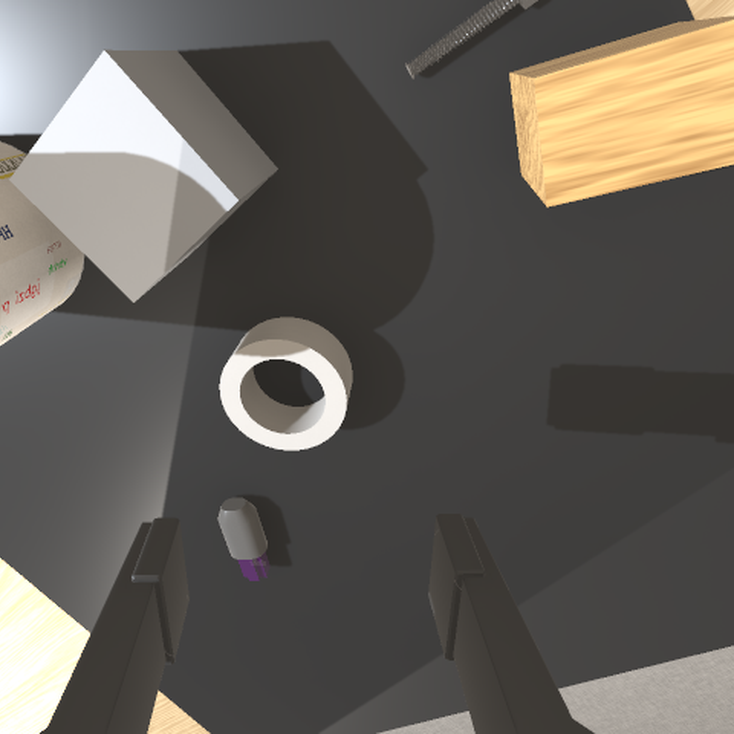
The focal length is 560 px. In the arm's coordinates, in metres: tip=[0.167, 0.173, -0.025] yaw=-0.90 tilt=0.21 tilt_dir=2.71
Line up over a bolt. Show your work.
Bolt: pixel (464, 32)
Spot straight below the gripper: (345, 395)
Gap right in the image ~ 0.028 m
Gap up in the image ~ 0.111 m
Image right, in the arm's axes = (cos(yaw), sin(yaw)) = (cos(-0.90), sin(-0.90)) = (0.622, -0.783)
Image up, in the arm's axes = (-sin(yaw), cos(yaw)) = (0.783, 0.622)
Move = gap right * image right + gap up * image up = 0.028 * (0.622, -0.783) + 0.111 * (0.783, 0.622) = (0.104, 0.047) m
New position = tip + move = (0.167, 0.173) + (0.104, 0.047) = (0.271, 0.220) m
Length of the move = sqrt(0.104**2 + 0.047**2) = 0.114 m
Lined up before the move (within 0.02 m)? 0.114 >= 0.02, so no
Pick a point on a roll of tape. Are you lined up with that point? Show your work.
Roll of tape: pixel (271, 413)
Spot straight below the gripper: (345, 395)
Gap right in the image ~ -0.031 m
Gap up in the image ~ -0.018 m
Image right, in the arm's axes = (cos(yaw), sin(yaw)) = (cos(-0.90), sin(-0.90)) = (0.622, -0.783)
Image up, in the arm's axes = (-sin(yaw), cos(yaw)) = (0.783, 0.622)
Move = gap right * image right + gap up * image up = -0.031 * (0.622, -0.783) + (-0.018) * (0.783, 0.622) = (-0.033, 0.013) m
New position = tip + move = (0.167, 0.173) + (-0.033, 0.013) = (0.134, 0.186) m
Length of the move = sqrt((-0.033)**2 + 0.013**2) = 0.035 m
Lined up (within 0.02 m)? 0.035 >= 0.02, so no
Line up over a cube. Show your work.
Cube: pixel (141, 165)
Spot straight below the gripper: (345, 395)
Gap right in the image ~ -0.052 m
Gap up in the image ~ 0.081 m
Image right, in the arm's axes = (cos(yaw), sin(yaw)) = (cos(-0.90), sin(-0.90)) = (0.622, -0.783)
Image up, in the arm's axes = (-sin(yaw), cos(yaw)) = (0.783, 0.622)
Move = gap right * image right + gap up * image up = -0.052 * (0.622, -0.783) + 0.081 * (0.783, 0.622) = (0.031, 0.091) m
New position = tip + move = (0.167, 0.173) + (0.031, 0.091) = (0.198, 0.264) m
Length of the move = sqrt(0.031**2 + 0.091**2) = 0.096 m
Lined up before the move (within 0.02 m)? 0.096 >= 0.02, so no
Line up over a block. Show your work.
Block: pixel (638, 109)
Spot straight below the gripper: (345, 395)
Gap right in the image ~ 0.065 m
Gap up in the image ~ 0.095 m
Image right, in the arm's axes = (cos(yaw), sin(yaw)) = (cos(-0.90), sin(-0.90)) = (0.622, -0.783)
Image up, in the arm's axes = (-sin(yaw), cos(yaw)) = (0.783, 0.622)
Move = gap right * image right + gap up * image up = 0.065 * (0.622, -0.783) + 0.095 * (0.783, 0.622) = (0.115, 0.008) m
New position = tip + move = (0.167, 0.173) + (0.115, 0.008) = (0.282, 0.181) m
Length of the move = sqrt(0.115**2 + 0.008**2) = 0.115 m
Lined up before the move (within 0.02 m)? 0.115 >= 0.02, so no
